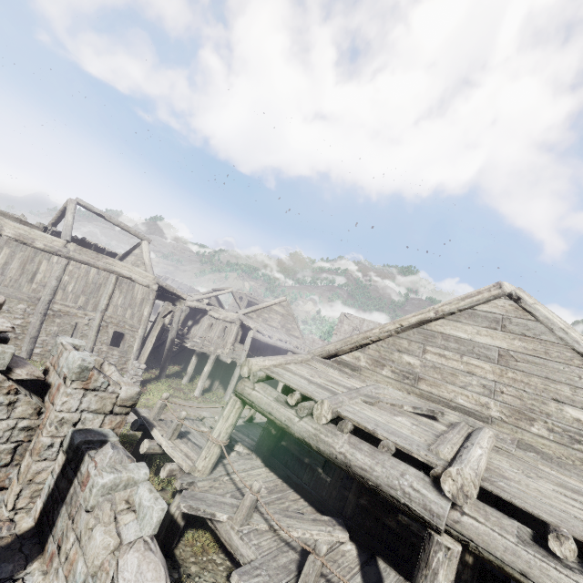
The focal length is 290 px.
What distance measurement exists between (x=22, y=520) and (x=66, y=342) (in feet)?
9.98

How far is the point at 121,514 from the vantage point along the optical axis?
430 cm

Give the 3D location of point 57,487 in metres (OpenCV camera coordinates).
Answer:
(-3.99, 3.35, 4.98)

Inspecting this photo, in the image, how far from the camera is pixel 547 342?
18.7ft

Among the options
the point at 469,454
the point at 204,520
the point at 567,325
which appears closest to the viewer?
the point at 469,454

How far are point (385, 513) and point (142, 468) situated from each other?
477 cm

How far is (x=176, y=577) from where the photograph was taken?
564cm

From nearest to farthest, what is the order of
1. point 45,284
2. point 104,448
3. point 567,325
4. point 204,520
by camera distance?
point 104,448, point 567,325, point 204,520, point 45,284

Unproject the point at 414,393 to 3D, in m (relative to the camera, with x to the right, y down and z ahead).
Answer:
(2.89, 2.42, 6.87)

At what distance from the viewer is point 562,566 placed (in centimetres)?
327

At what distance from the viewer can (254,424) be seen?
35.3 ft

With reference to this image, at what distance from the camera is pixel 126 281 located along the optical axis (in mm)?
16766

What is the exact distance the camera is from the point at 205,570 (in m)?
6.01

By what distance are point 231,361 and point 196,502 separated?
1591cm

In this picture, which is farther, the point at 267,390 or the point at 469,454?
the point at 267,390

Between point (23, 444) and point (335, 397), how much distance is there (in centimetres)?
563

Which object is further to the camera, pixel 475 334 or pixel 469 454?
pixel 475 334

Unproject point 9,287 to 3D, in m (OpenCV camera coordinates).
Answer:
(-12.72, -0.18, 13.15)

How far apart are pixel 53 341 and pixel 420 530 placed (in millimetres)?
16846

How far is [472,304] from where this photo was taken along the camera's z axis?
21.8ft

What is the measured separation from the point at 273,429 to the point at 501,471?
205 inches

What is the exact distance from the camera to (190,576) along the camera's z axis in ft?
19.0
